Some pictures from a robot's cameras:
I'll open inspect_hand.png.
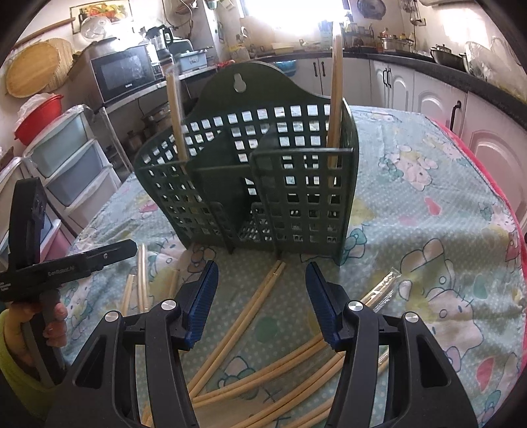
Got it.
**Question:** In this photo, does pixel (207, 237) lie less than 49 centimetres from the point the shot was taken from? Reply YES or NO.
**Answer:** YES

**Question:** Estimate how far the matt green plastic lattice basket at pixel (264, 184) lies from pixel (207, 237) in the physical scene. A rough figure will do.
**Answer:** 10 centimetres

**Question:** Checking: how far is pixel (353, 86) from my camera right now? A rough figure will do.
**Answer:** 123 centimetres

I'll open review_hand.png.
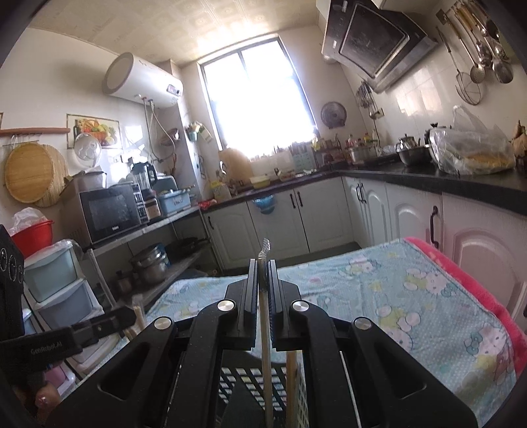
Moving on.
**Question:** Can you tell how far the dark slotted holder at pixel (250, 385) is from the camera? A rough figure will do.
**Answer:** 15 centimetres

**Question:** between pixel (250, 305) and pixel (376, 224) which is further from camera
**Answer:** Pixel (376, 224)

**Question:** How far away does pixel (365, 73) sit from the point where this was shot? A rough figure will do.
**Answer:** 112 centimetres

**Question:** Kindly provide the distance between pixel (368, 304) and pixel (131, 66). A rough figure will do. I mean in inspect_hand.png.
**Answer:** 127 centimetres

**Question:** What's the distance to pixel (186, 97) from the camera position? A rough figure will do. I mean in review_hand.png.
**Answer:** 209 centimetres

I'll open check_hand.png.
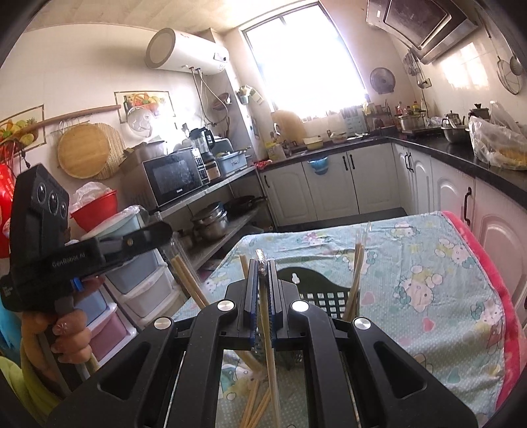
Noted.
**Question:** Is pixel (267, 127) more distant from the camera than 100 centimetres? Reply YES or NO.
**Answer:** YES

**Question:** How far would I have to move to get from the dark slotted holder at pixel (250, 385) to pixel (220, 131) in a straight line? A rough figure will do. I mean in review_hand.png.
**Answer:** 247 centimetres

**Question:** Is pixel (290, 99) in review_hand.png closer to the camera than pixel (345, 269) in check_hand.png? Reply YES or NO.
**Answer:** NO

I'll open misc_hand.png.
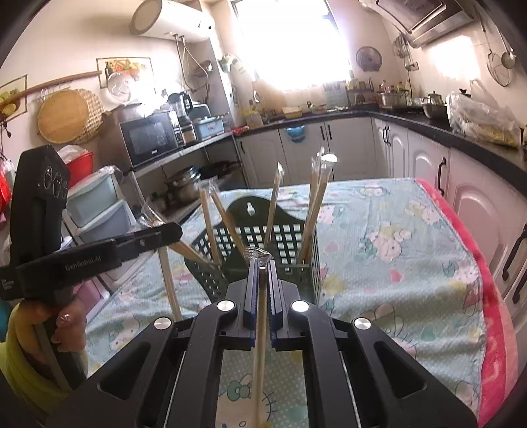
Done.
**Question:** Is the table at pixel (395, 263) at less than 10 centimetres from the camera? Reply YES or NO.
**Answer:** NO

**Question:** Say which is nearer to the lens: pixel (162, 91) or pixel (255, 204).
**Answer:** Pixel (255, 204)

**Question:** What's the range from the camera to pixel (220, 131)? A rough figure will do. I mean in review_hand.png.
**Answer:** 226 centimetres

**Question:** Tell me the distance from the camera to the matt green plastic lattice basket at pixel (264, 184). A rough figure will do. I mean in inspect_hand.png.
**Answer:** 13 centimetres

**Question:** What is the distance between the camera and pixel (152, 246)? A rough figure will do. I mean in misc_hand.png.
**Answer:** 14 centimetres

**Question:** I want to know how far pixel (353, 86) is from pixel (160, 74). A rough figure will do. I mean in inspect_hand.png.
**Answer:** 139 centimetres

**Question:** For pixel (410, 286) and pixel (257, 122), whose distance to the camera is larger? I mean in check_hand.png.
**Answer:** Pixel (257, 122)

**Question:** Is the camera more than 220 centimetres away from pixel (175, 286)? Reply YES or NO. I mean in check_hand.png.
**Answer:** NO

